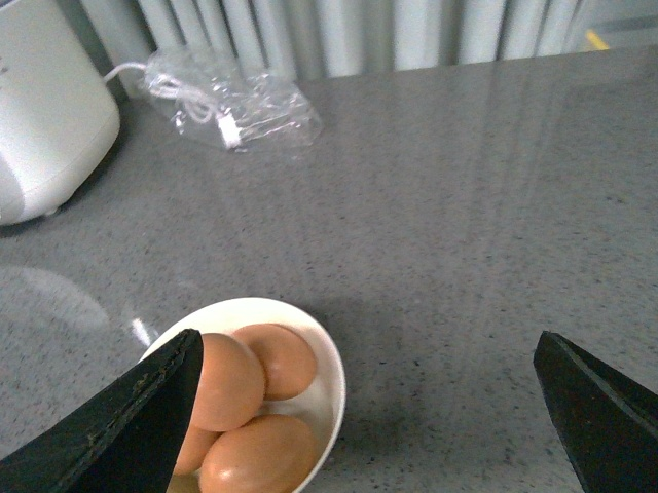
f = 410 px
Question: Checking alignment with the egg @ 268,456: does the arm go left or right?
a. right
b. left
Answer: b

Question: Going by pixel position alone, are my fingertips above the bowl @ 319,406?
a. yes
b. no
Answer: a

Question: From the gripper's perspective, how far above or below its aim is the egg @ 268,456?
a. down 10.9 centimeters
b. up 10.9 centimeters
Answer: a

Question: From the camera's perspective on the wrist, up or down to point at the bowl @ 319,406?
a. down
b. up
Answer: a

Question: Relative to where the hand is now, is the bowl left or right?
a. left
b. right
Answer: a

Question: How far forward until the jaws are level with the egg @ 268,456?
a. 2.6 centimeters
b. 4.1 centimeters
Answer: b

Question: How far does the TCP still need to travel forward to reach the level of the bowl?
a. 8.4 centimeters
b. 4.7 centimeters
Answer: a

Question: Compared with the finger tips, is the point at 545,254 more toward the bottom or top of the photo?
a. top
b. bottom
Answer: a

